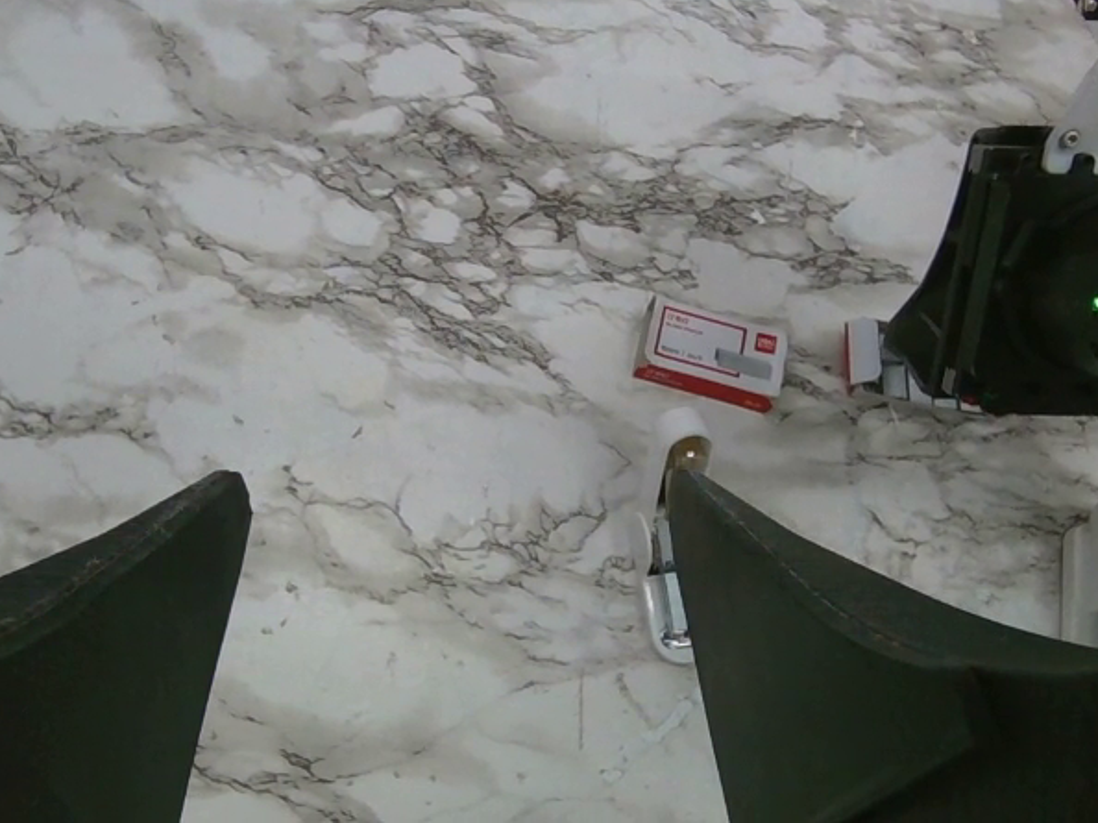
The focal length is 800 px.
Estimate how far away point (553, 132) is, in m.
0.438
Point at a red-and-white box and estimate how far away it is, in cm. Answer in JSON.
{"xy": [714, 356], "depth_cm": 38.3}
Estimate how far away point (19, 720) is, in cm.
7.6
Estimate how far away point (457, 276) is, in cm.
40.4
